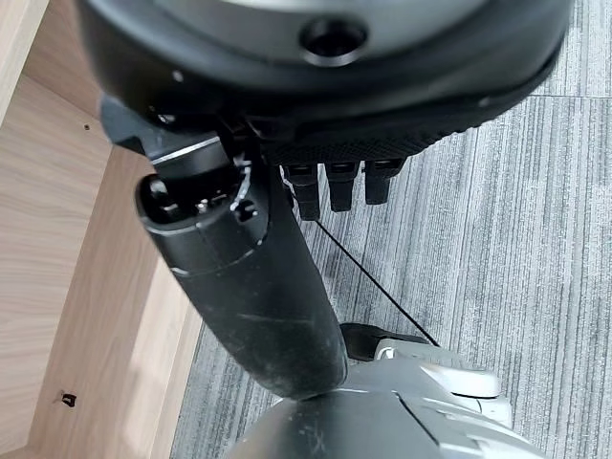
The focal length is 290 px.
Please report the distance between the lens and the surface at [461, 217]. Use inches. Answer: approx. 21 inches
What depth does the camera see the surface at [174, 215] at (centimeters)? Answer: approx. 7 centimeters
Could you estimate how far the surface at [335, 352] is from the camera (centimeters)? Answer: approx. 11 centimeters
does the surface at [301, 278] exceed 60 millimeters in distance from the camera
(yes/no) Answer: yes
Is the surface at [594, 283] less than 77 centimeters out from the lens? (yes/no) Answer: yes
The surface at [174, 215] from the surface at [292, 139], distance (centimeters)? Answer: approx. 3 centimeters
